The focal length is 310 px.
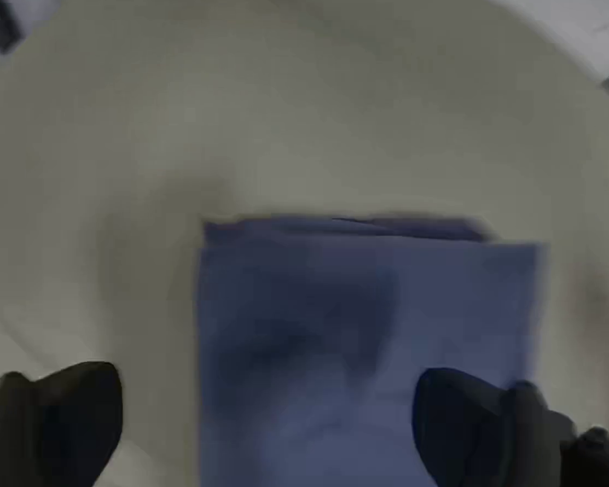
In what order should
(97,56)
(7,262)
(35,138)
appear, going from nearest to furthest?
1. (7,262)
2. (35,138)
3. (97,56)

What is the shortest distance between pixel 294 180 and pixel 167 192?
0.09 metres

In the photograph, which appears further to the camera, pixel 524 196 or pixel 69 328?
pixel 524 196

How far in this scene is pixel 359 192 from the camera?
21.3 centimetres

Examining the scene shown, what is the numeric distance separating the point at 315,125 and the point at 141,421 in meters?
0.23

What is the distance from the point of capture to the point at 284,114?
22.6 centimetres

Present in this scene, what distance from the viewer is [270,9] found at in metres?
0.28

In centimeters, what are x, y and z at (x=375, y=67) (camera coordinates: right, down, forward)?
(7.3, -17.2, 27.1)

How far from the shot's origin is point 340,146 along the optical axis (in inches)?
8.82

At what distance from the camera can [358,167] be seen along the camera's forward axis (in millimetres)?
221

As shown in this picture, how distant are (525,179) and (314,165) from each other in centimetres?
22.2

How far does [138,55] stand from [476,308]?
0.35 meters

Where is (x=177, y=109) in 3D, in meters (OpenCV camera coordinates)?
(-0.097, -0.103, 0.210)

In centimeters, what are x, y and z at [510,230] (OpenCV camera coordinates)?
(17.9, -1.0, 23.2)

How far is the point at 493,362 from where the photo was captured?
0.18m

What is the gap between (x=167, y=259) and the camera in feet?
0.56

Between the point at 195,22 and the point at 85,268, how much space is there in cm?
26.4

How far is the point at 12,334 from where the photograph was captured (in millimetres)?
135

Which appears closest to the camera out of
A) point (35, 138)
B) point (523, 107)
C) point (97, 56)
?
point (35, 138)

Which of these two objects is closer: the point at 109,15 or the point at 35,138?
the point at 35,138

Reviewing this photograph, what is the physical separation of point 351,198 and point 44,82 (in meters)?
0.30

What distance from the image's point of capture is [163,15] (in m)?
0.25

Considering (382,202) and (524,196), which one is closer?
(382,202)
